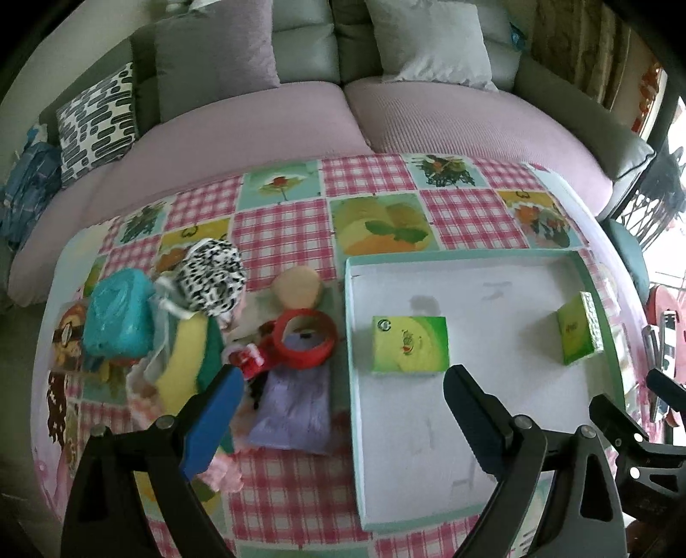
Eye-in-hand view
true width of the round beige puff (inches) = 2
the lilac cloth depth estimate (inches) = 7
